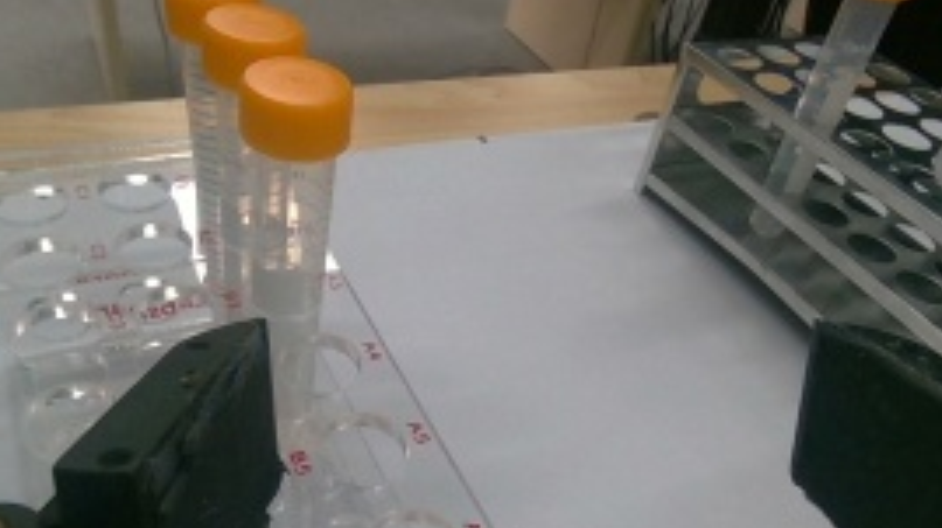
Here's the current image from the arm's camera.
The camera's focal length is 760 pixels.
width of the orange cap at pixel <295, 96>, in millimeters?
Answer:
19 mm.
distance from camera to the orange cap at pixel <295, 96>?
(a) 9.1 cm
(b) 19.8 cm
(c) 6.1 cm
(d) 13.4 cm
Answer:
d
